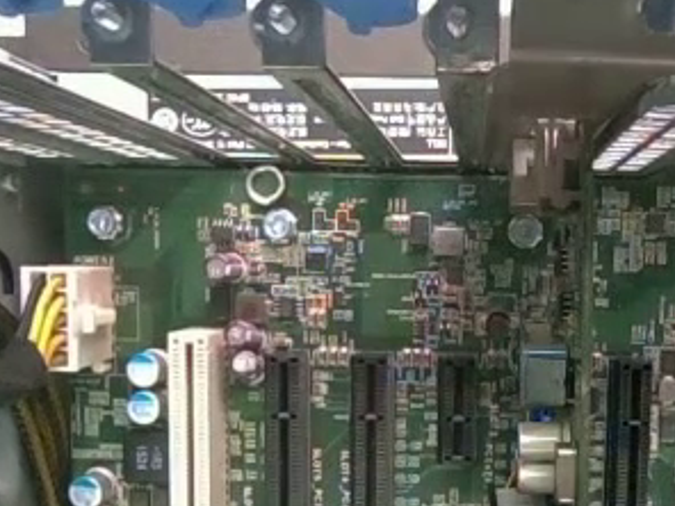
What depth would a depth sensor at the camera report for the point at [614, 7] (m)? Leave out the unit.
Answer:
0.103
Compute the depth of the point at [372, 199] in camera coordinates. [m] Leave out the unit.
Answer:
0.218
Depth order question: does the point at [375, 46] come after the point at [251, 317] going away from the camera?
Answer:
nope
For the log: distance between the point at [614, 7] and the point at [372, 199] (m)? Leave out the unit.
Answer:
0.118
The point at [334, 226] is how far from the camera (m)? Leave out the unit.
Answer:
0.219
